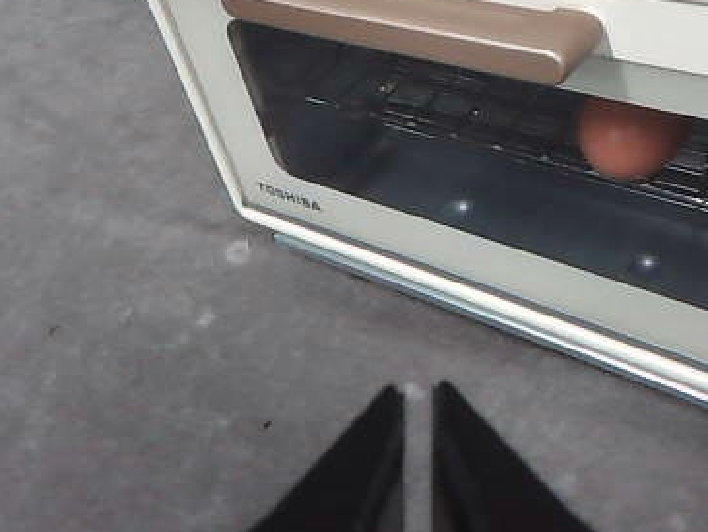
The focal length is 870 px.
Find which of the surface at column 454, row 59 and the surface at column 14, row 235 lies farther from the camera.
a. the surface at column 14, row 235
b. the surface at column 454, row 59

a

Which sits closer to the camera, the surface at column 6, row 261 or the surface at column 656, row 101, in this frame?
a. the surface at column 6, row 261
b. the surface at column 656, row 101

b

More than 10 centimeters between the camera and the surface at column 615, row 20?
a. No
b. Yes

b

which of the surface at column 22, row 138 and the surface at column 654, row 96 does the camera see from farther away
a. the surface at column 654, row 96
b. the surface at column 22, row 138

b

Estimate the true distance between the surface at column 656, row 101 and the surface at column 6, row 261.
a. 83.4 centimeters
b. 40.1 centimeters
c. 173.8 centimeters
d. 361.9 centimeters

b

